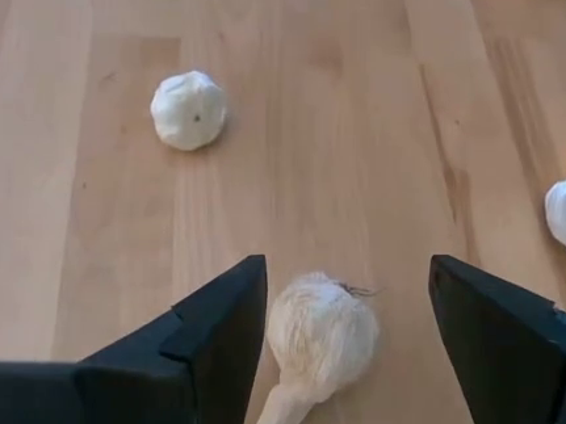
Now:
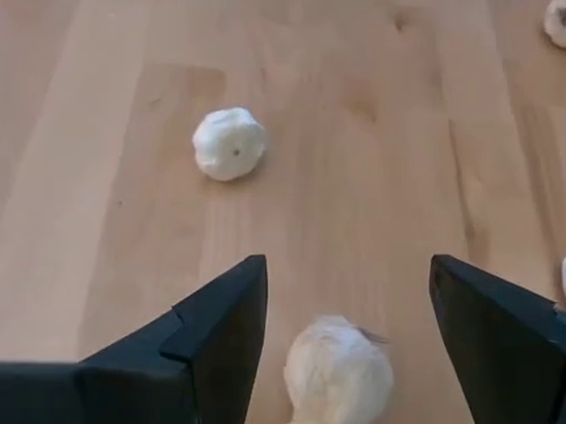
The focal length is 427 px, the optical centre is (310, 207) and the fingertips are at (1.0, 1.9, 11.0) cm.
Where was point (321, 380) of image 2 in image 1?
[303, 337]
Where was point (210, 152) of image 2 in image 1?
[170, 121]
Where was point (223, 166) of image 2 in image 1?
[185, 134]
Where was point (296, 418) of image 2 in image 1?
[283, 378]
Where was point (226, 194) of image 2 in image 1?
[193, 164]
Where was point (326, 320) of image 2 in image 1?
[305, 279]
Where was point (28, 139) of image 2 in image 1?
out of view
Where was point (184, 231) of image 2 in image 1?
[154, 207]
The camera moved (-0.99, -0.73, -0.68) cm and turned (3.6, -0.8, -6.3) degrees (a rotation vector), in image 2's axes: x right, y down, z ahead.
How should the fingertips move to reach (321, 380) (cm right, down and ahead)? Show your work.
Same point in image 1: (303, 337)
Lens distortion: small
Without the rotation = (303, 337) rotated by (-3.6, 0.8, 6.3) degrees = (293, 366)
Disparity in x = 293 − 321 = -28 px
Pixels from centre = 293 − 310 = -17 px
Depth = (focal length × move right − pixels from centre × move ahead) / disparity = (427 × (-0.99) − (-17) × (-0.68)) / (-28) = (-422.73 − 11.56) / (-28) = -434.29 / (-28) = 15.5 cm
Right of the camera = (x − centre x) × depth / focal length = (321 − 310) × 15.5 / 427 = 0.4 cm
Down from the camera = (y − centre y) × depth / focal length = (380 − 207) × 15.5 / 427 = 6.3 cm
Offset = (right, down, depth) − fingertips = (0.4, 6.3, 15.5) − (1.0, 1.9, 11.0) = (-0.6, 4.4, 4.5) cm
Between the fingers? no
